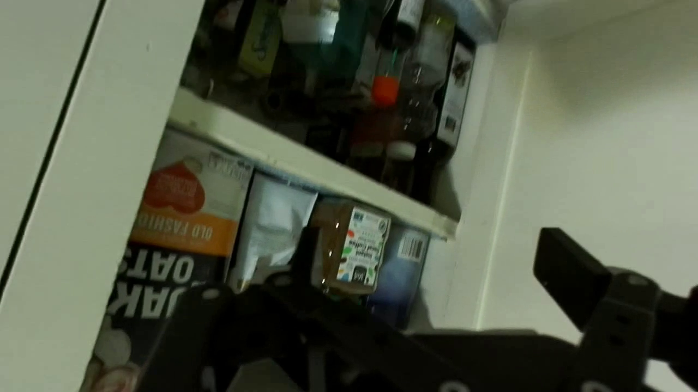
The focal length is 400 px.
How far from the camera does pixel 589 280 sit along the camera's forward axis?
0.413ft

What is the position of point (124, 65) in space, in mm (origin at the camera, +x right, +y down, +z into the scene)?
(-121, -70, 213)

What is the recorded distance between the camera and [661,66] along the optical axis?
0.46 m

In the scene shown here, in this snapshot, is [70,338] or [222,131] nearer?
[70,338]

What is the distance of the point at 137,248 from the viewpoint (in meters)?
0.28

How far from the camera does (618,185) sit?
1.486ft

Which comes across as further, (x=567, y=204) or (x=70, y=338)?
(x=567, y=204)

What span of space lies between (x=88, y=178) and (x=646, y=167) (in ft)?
1.70

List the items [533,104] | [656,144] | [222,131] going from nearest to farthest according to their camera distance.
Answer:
[222,131] → [656,144] → [533,104]

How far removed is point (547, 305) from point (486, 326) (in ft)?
0.25

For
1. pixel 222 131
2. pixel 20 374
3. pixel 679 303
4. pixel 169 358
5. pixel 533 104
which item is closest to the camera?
pixel 169 358

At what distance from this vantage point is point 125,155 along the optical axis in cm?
21.8

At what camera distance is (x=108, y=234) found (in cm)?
21.6

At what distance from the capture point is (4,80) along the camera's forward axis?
7.08 inches

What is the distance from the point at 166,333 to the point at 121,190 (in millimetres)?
154

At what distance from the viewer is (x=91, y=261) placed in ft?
0.69

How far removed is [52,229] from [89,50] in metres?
0.09

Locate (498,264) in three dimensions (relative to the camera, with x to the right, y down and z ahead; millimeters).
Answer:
(184, 85, 504)

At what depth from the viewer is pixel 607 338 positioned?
3.37 inches

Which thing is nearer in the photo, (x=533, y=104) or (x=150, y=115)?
(x=150, y=115)

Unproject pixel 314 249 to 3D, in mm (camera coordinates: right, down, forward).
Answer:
(-13, 18, 137)

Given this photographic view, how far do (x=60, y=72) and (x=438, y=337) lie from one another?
212 mm

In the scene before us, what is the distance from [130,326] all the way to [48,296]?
0.09m
